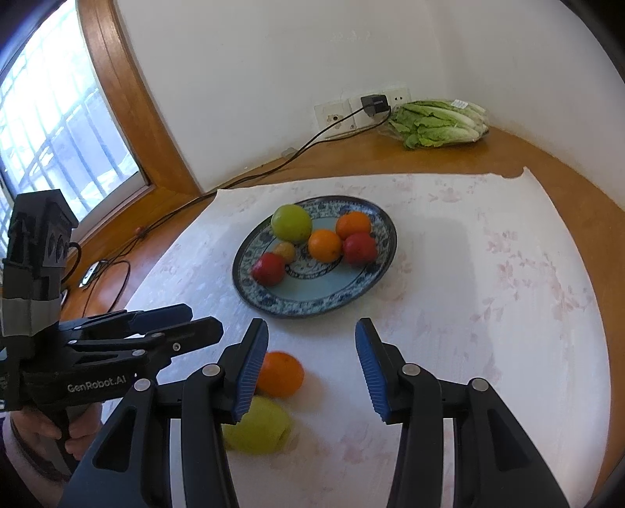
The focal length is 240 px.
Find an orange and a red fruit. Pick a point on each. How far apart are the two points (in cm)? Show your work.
Orange: pixel (324, 244), depth ~ 22.4 cm
Red fruit: pixel (359, 247), depth ~ 20.7 cm
Difference in the image plane ~ 2.9 cm
Depth difference = 22.4 - 20.7 = 1.7 cm
Distance = sqrt(difference in the image plane**2 + depth difference**2) = sqrt(2.9**2 + 1.7**2) = 3.4 cm
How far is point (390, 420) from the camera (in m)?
0.064
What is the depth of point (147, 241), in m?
0.483
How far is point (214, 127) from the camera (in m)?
0.461
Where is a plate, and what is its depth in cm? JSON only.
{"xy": [313, 288], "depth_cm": 22.3}
